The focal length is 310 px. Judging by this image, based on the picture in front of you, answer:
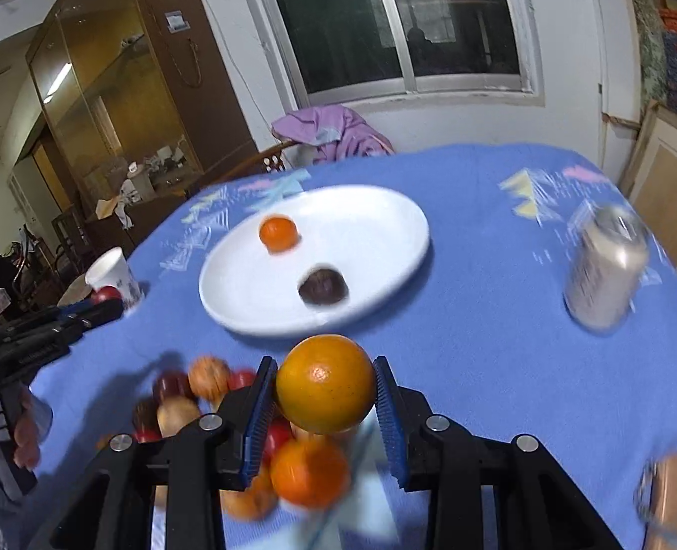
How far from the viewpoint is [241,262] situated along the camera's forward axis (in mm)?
378

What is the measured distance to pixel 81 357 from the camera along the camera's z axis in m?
0.327

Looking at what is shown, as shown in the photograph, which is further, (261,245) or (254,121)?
(254,121)

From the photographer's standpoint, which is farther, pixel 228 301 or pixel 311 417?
pixel 228 301

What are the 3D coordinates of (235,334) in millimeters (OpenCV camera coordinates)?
(-105, 61, 297)

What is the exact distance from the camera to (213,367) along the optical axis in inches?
9.21

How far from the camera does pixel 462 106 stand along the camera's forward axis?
106.9cm

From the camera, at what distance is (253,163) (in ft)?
3.735

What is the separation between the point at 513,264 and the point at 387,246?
138 millimetres

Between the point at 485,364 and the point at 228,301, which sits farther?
the point at 228,301

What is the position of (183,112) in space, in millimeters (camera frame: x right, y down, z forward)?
(-612, -661, 998)

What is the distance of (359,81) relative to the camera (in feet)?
4.138

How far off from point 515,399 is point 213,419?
19.9 centimetres

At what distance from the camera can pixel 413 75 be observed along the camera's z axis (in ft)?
3.721

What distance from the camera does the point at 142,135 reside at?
1.296 metres

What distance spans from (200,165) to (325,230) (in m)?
1.010

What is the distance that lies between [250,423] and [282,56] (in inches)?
63.04
